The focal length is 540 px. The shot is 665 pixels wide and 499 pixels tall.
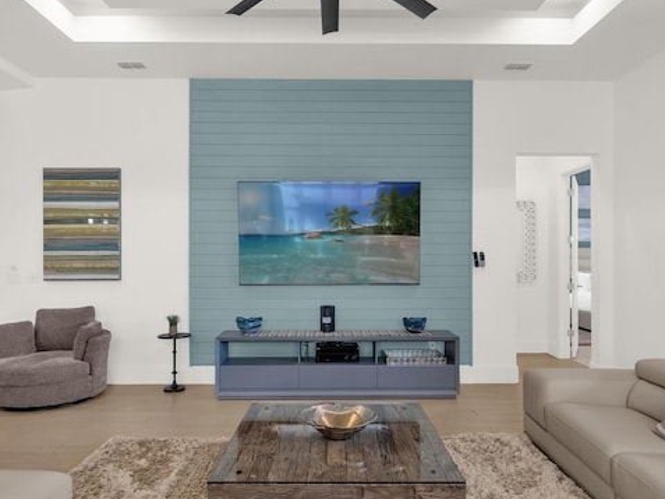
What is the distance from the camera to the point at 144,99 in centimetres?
516

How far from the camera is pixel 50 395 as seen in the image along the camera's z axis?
14.3ft

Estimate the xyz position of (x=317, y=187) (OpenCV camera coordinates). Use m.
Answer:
(-0.15, -0.59, 5.11)

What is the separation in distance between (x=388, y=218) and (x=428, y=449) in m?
2.84

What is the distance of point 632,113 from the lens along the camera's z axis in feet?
16.1

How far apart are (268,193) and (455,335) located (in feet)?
7.16

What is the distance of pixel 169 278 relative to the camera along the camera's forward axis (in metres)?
5.18

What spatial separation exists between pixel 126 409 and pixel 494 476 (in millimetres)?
2939

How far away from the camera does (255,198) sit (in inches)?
201

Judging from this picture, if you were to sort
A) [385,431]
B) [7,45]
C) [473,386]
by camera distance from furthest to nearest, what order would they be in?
1. [473,386]
2. [7,45]
3. [385,431]

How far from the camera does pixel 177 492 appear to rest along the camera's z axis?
9.28 ft

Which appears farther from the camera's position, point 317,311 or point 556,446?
point 317,311

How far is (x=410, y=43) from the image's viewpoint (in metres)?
4.29

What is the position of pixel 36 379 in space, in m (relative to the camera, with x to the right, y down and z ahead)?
(-2.36, 1.04, 4.30)

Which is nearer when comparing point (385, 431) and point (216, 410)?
point (385, 431)

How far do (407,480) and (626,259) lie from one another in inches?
146

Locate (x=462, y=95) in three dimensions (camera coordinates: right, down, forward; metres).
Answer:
(1.26, -1.49, 5.20)

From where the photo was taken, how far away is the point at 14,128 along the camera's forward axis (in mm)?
5159

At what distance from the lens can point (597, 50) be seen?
14.5 feet

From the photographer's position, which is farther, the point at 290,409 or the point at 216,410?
the point at 216,410

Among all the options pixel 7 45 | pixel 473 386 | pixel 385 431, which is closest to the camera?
pixel 385 431

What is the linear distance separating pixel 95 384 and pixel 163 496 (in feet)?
7.23

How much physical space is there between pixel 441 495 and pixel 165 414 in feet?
8.82
